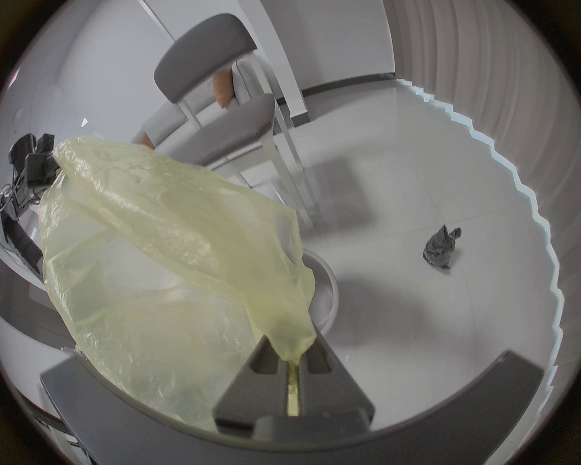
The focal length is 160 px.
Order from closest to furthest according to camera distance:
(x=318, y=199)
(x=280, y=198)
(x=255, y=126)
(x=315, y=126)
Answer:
(x=255, y=126), (x=318, y=199), (x=280, y=198), (x=315, y=126)

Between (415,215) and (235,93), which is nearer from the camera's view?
(415,215)

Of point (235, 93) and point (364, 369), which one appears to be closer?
point (364, 369)

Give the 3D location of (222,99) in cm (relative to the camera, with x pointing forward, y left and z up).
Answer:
(80.8, 45.7, 89.9)

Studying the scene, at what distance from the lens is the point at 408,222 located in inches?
19.75

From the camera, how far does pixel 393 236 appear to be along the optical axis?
1.651ft

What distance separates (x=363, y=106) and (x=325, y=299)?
4.642 feet

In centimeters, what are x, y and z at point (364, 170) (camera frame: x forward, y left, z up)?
(68.4, -35.7, 30.0)

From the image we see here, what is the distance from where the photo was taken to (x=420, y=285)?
39.9 cm

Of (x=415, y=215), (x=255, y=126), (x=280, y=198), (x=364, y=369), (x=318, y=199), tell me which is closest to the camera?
(x=255, y=126)

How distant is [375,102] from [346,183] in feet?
3.298

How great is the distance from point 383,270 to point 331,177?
487 millimetres

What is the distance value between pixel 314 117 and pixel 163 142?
1565 millimetres

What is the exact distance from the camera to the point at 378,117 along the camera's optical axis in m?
0.849

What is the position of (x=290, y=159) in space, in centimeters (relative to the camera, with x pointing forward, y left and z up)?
(91.7, -0.3, 44.8)

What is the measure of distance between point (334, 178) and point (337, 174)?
2.9cm

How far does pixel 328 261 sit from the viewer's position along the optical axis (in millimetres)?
555

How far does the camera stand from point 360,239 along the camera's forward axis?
0.547 meters

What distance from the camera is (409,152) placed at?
2.078 feet

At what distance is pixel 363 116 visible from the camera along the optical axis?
0.908m

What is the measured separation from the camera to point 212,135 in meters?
0.371

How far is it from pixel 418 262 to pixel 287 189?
49.3 centimetres

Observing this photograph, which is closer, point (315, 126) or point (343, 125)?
point (343, 125)
